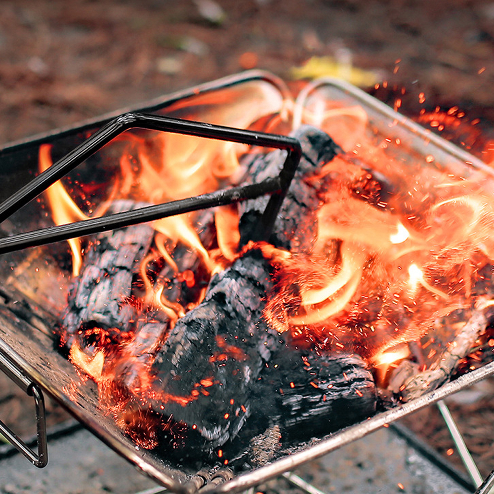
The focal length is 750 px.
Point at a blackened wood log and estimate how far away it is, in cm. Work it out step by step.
Location: (235, 317)
Opposite edges: (188, 433), (319, 132)
Span in pixels = √((319 − 188)² + (433 − 132)²) = 328 px
Physical span ≈ 17.7 cm
Distance = focal length × physical span ÷ span in pixels = 750 × 17.7 ÷ 328 = 40.5 cm
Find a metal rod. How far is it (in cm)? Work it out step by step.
Location: (460, 444)
Opposite edges: (439, 400), (479, 484)
Span in pixels = √((479 − 439)² + (484 − 400)²) = 93 px
Physical span ≈ 6.7 cm
Distance = focal length × physical span ÷ span in pixels = 750 × 6.7 ÷ 93 = 54.0 cm
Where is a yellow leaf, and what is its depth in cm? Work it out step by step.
Location: (334, 71)
Opposite edges: (293, 67), (380, 78)
Span in pixels = √((380 − 293)² + (78 − 67)²) = 88 px
Physical span ≈ 10.9 cm
Distance = focal length × physical span ÷ span in pixels = 750 × 10.9 ÷ 88 = 92.9 cm
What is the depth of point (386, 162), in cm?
49.9
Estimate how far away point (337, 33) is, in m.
0.998
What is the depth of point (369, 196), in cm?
47.4
